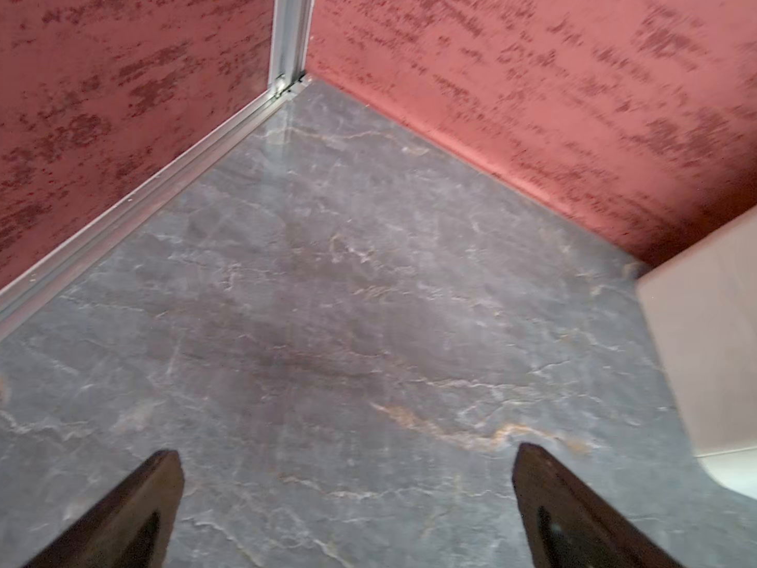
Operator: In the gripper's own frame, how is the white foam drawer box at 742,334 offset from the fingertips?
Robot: 31.4 centimetres to the right, 8.3 centimetres down, 16.2 centimetres forward
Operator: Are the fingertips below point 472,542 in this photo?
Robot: no
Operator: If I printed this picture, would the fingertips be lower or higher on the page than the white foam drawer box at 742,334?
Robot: lower
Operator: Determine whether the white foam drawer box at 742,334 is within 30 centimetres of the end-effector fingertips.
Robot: no
